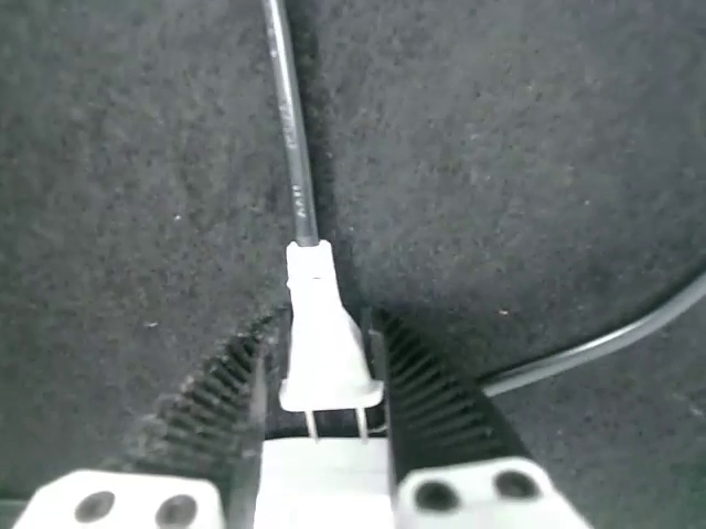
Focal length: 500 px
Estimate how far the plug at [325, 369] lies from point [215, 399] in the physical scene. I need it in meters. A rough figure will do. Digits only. 0.03
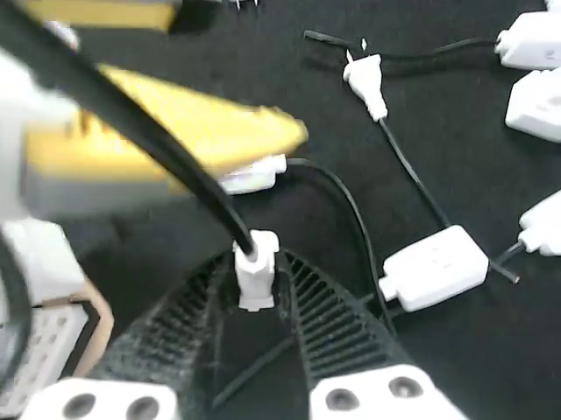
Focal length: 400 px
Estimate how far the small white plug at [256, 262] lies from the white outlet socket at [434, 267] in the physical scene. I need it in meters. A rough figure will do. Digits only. 0.13
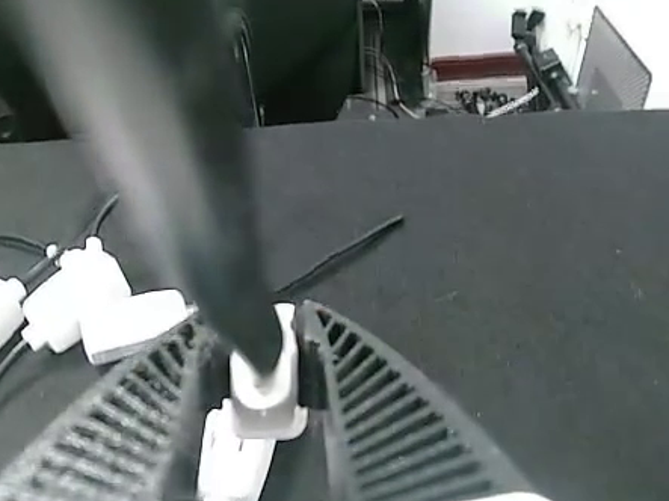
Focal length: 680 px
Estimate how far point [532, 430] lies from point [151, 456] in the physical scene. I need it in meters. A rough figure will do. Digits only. 0.23
